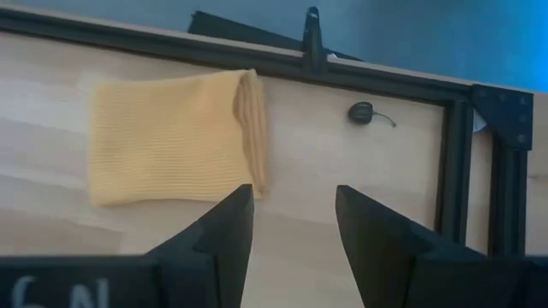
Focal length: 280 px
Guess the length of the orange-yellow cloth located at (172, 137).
18.0 centimeters
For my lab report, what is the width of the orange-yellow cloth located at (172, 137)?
11.9 centimeters
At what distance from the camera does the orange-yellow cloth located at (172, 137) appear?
26.9 centimeters
